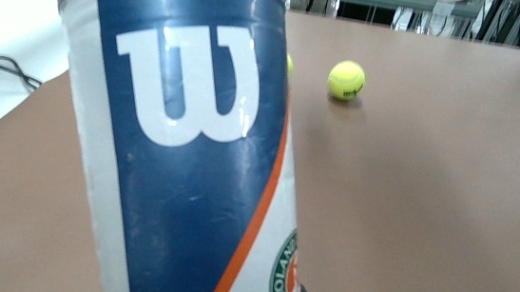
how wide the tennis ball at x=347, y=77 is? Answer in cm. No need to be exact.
7 centimeters
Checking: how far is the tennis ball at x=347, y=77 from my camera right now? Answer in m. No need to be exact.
0.68 meters
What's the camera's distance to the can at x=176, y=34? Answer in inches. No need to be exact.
3 inches
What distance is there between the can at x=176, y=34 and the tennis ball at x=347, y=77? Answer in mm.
644 millimeters
